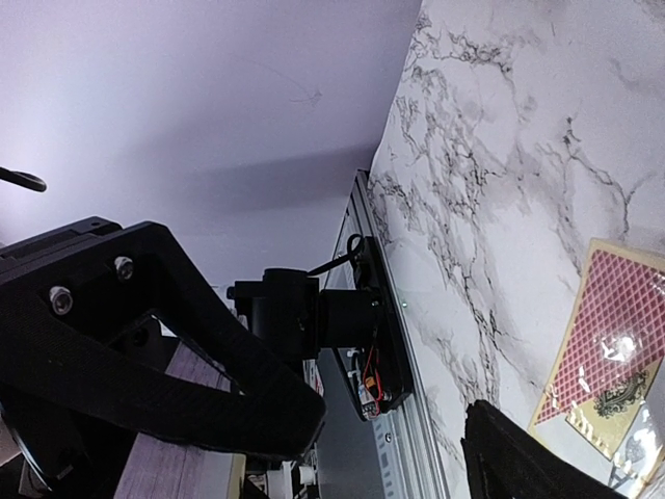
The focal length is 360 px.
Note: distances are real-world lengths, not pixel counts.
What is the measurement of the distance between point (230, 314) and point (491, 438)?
0.07m

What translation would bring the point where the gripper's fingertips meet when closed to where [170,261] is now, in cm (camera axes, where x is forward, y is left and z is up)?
(0.0, 4.4, 4.8)

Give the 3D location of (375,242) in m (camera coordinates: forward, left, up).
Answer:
(0.416, -0.060, 0.005)

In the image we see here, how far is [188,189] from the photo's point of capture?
1.695ft

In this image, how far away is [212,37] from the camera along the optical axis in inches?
13.72

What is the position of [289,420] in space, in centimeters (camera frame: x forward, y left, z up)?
(6.4, 0.7, -3.4)

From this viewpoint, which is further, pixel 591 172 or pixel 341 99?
pixel 341 99

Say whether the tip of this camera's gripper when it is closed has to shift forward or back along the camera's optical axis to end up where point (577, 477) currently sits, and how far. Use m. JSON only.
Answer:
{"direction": "back", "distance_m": 0.044}

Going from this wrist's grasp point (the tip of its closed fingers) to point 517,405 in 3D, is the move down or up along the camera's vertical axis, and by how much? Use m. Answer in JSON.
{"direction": "down", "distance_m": 0.035}

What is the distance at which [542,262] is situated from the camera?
0.526 ft

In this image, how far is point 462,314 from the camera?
0.23 metres

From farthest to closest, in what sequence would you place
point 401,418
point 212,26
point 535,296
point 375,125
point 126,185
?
point 126,185
point 375,125
point 212,26
point 401,418
point 535,296

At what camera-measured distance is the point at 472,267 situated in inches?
8.84

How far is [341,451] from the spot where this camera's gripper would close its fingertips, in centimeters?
46.9

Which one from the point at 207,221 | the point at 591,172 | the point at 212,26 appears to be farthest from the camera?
the point at 207,221

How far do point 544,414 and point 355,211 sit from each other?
1.322 feet

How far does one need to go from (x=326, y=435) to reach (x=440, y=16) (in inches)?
24.71

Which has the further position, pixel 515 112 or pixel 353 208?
pixel 353 208

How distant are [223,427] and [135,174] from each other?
516 mm

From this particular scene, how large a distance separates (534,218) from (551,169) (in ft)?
0.09

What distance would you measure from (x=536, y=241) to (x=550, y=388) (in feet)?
0.25

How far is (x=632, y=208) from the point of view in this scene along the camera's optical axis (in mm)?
107

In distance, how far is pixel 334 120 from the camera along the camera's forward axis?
450 millimetres

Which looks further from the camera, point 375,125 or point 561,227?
point 375,125

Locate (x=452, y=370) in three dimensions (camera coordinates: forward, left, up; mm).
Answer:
(235, -92, -88)

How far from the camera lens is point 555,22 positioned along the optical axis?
13.9 centimetres

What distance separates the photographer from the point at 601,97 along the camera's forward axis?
11.9cm
